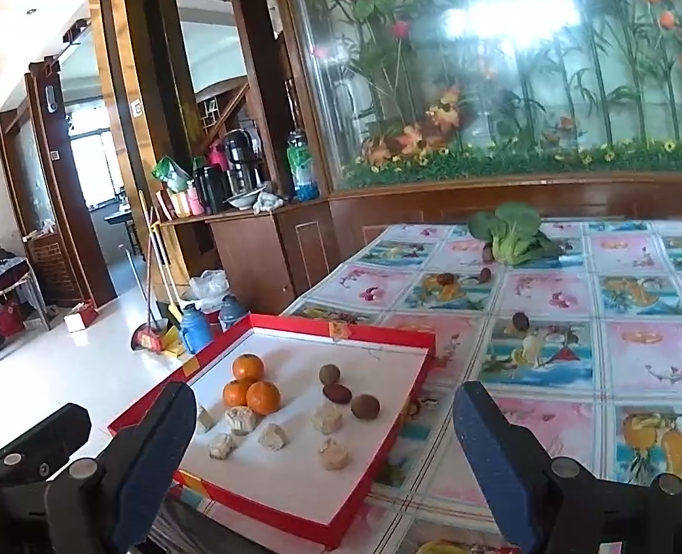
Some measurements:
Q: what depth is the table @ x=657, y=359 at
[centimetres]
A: Somewhere near 32.6 centimetres.
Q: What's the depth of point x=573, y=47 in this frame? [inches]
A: Somewhere near 44.9 inches.
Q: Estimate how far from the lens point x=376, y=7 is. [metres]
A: The camera is 1.388 metres from point x=376, y=7.
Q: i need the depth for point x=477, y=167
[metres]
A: 1.487 metres, roughly.
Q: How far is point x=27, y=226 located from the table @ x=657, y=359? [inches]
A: Estimated: 209.9 inches.
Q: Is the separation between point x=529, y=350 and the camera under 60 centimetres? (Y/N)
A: Y
